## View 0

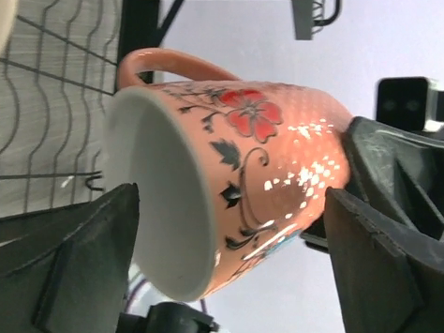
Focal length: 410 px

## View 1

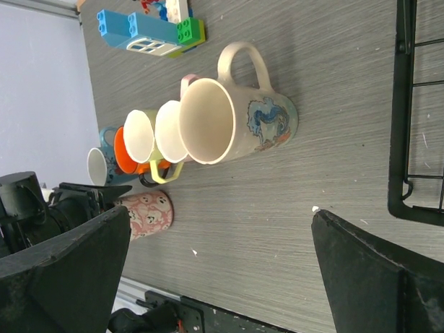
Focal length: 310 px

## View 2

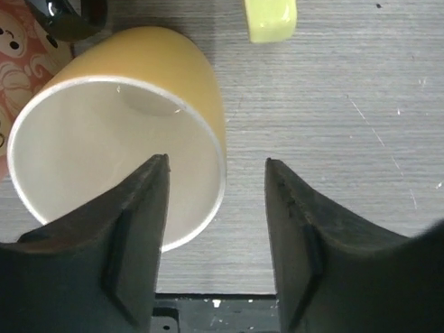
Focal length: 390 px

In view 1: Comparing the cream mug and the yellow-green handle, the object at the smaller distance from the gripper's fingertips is the cream mug.
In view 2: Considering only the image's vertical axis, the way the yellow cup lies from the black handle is down.
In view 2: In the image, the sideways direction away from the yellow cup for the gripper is right.
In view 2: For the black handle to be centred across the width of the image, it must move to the right.
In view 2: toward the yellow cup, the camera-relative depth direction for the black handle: farther
